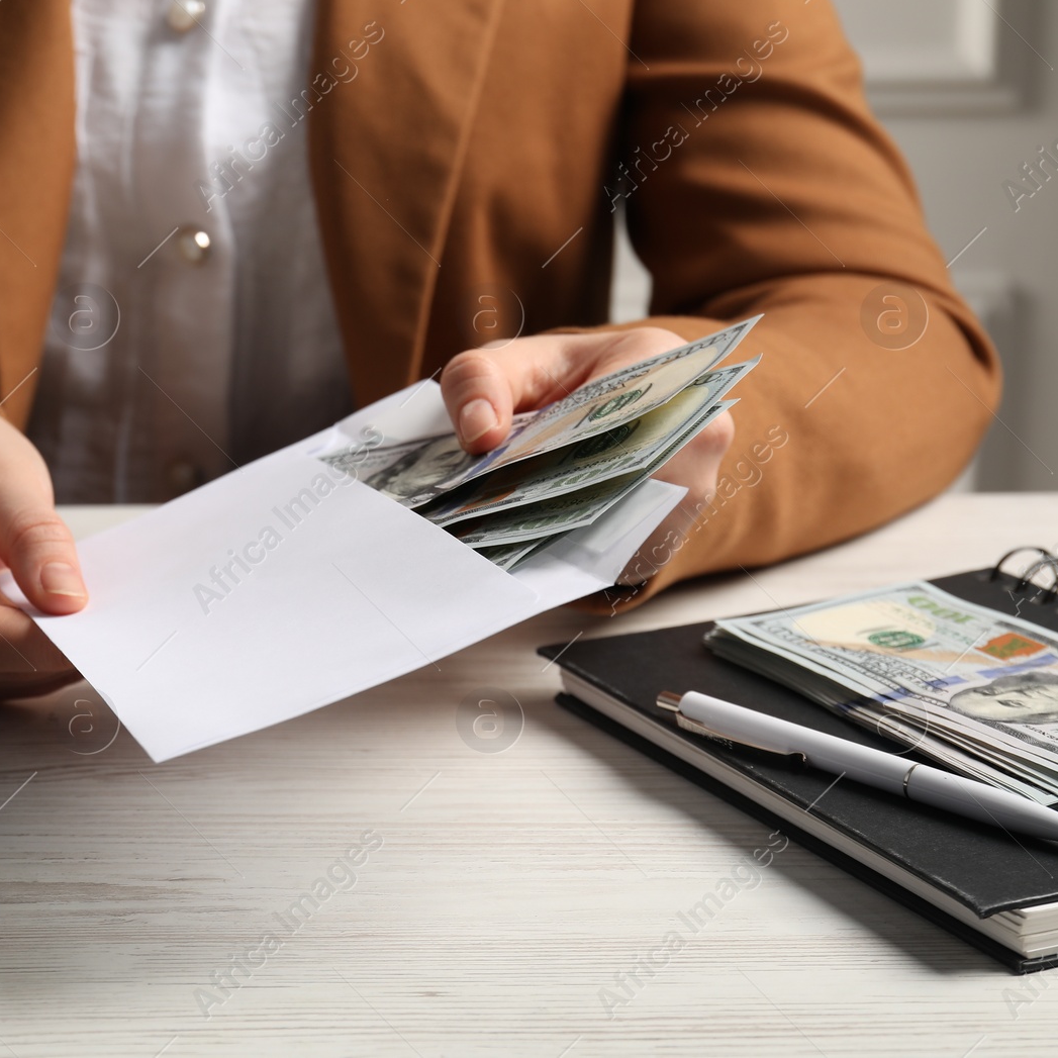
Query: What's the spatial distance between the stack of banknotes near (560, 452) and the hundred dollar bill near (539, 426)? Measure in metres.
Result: 0.024
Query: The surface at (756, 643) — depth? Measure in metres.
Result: 0.524
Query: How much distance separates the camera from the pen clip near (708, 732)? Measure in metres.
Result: 0.482
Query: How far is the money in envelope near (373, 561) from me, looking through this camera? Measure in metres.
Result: 0.482
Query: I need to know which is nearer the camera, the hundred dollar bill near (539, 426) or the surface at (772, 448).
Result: hundred dollar bill near (539, 426)
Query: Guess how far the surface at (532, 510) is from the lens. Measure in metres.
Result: 0.500
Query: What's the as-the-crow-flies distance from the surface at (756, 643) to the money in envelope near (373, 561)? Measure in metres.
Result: 0.131
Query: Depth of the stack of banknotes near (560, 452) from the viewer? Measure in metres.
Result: 0.513
